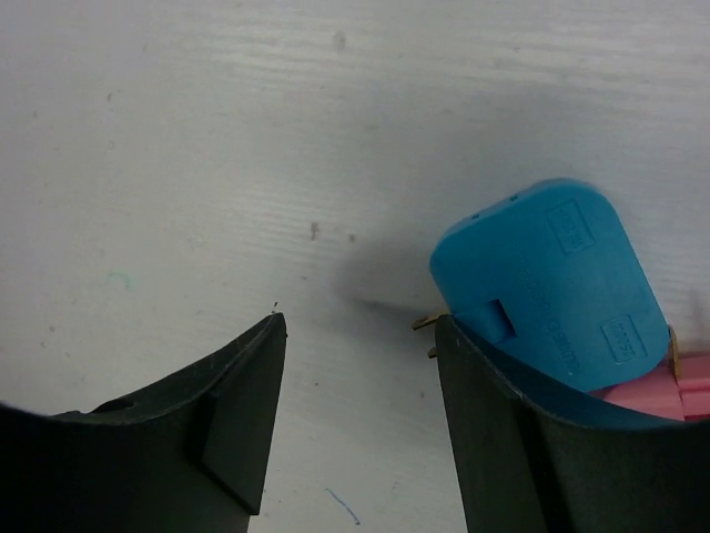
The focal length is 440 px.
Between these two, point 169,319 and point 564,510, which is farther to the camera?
point 169,319

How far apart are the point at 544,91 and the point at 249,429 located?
0.12 metres

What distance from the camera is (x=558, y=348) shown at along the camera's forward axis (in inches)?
5.07

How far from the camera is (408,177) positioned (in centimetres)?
14.8

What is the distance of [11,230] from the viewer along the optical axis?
0.22 metres

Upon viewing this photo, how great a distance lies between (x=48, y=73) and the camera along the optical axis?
0.593ft

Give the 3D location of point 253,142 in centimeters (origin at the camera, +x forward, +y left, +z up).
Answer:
(16.2, 4.1, 4.9)

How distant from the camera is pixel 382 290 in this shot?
0.541ft

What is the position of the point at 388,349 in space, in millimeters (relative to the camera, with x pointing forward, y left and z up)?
(172, -10, -30)

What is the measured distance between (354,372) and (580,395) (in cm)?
11.1

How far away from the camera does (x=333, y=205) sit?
0.16 meters

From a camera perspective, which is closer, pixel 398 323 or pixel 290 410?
pixel 398 323

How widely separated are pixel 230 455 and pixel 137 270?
140 mm

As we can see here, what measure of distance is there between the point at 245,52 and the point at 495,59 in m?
0.09

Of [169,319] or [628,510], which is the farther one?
[169,319]

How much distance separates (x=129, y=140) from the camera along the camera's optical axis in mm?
179

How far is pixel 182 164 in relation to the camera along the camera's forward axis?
17.5 centimetres

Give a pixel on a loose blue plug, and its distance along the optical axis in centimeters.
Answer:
(544, 278), 12.6 centimeters
